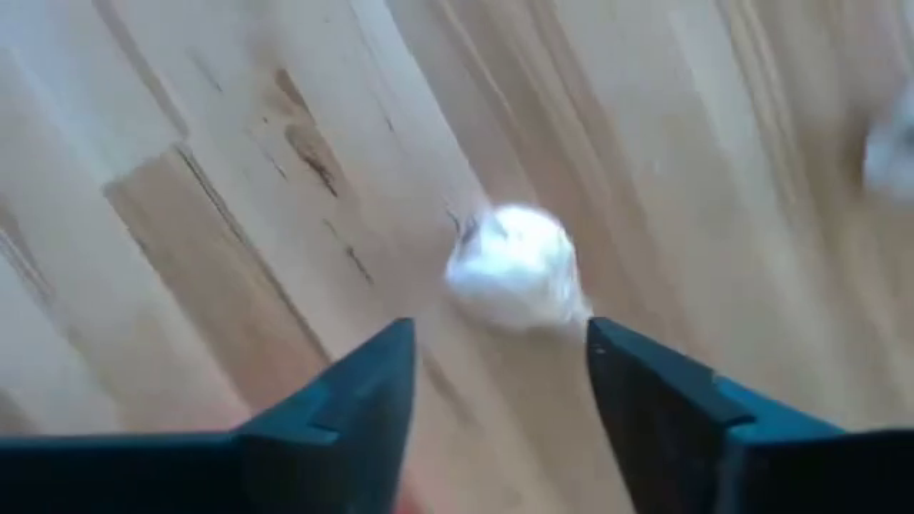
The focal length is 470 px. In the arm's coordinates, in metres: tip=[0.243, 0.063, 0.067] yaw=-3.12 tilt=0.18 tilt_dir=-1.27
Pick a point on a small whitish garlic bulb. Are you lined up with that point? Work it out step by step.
Small whitish garlic bulb: pixel (511, 280)
Where the gripper would land: (505, 295)
Gap right in the image ≈ 0.002 m
Gap up in the image ≈ 0.005 m
Image right, in the arm's axes = (cos(yaw), sin(yaw)) = (cos(-3.12), sin(-3.12)) = (-1.000, -0.022)
Image up, in the arm's axes = (-sin(yaw), cos(yaw)) = (0.022, -1.000)
Move = gap right × image right + gap up × image up = 0.002 × (-1.000, -0.022) + 0.005 × (0.022, -1.000) = (-0.002, -0.005) m
Goal = tip + move = (0.243, 0.063) + (-0.002, -0.005) = (0.241, 0.058) m
Distance to move = √((-0.002)² + (-0.005)²) = 0.005 m
Lined up (within 0.02 m)? 0.005 < 0.02, so yes
